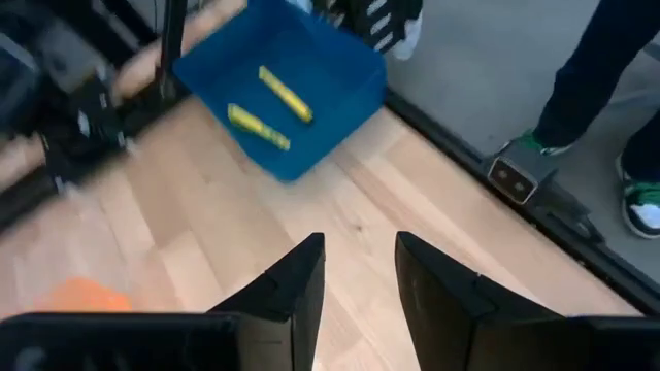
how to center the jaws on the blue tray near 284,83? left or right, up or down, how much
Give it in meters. left by 0.082 m / up by 0.034 m
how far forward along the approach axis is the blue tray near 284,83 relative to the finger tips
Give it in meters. 0.408 m
